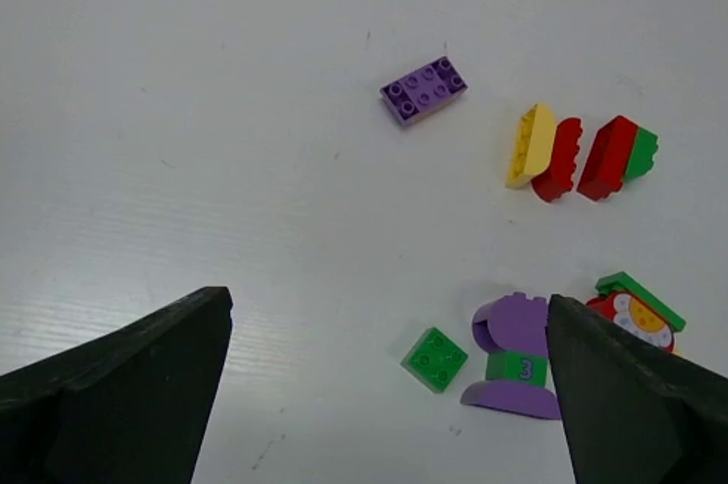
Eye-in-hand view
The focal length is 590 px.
Setting something down next to the purple brick near x=427, y=89 but not between the purple brick near x=427, y=89 and the yellow brick near x=538, y=123, which side of the purple brick near x=427, y=89 should it go, left or right?
Answer: left
Would nudging the camera rightward bring the yellow brick near x=538, y=123 closer to the middle of the view?
Answer: yes
